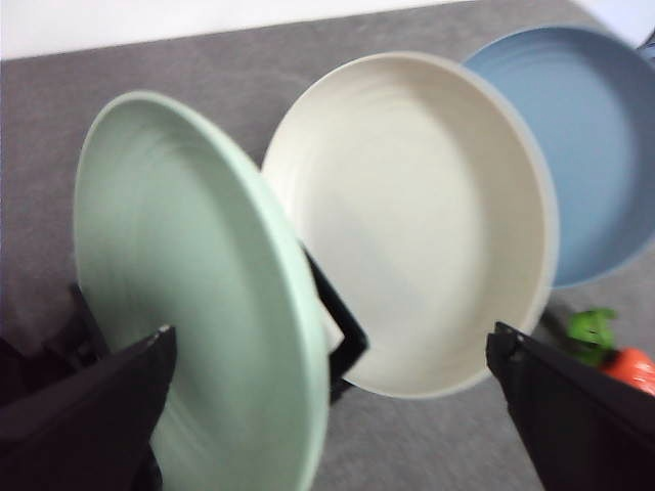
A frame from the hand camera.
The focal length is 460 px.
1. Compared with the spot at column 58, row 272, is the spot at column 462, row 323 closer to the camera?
yes
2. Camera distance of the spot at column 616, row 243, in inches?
13.4
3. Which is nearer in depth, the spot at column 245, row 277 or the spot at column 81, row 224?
spot at column 245, row 277
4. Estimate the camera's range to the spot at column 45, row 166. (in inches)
15.2
